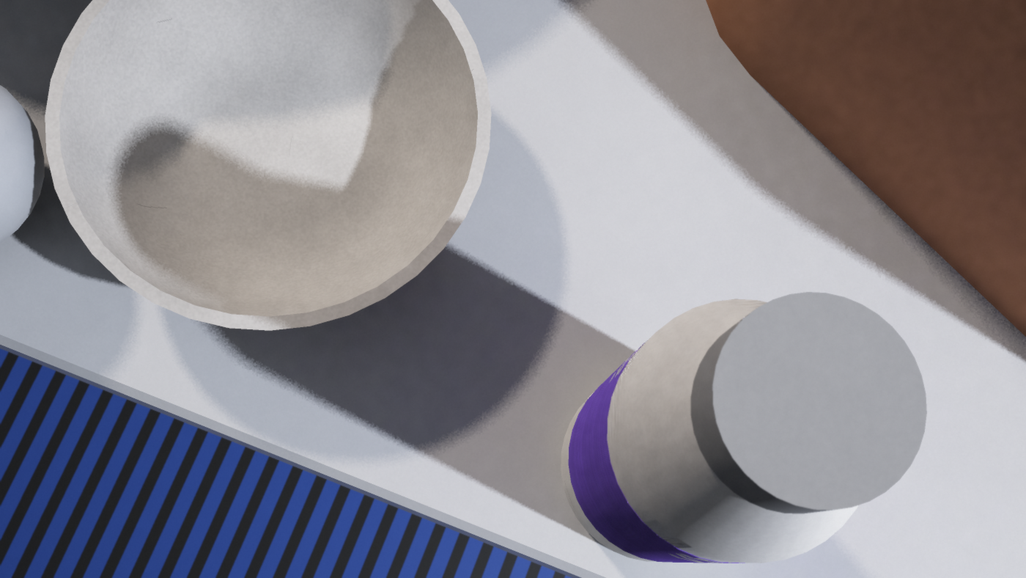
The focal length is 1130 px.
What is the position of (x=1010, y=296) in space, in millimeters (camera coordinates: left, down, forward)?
(-120, 2, 272)

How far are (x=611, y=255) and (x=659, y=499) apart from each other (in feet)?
0.34

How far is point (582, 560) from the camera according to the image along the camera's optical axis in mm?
258

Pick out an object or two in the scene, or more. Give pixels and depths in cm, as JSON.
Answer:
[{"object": "bowl", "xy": [267, 150], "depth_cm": 27.1}]

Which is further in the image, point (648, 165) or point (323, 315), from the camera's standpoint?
point (648, 165)

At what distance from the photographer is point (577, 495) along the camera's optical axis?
0.24 meters

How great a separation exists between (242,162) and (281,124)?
13mm

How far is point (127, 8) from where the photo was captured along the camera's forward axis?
25.6 cm

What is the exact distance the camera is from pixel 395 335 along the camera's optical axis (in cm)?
26.7

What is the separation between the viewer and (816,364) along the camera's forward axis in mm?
155

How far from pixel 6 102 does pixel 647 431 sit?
15.8 cm

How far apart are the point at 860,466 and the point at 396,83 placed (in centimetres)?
16.1

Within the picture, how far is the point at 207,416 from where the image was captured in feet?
0.85

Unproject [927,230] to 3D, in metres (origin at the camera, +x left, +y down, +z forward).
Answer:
(-0.103, -0.014, 0.279)

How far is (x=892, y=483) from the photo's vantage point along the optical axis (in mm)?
152

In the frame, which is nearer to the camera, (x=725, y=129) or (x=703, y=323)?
(x=703, y=323)

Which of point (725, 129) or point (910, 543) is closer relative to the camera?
point (910, 543)

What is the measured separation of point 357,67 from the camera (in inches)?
10.88
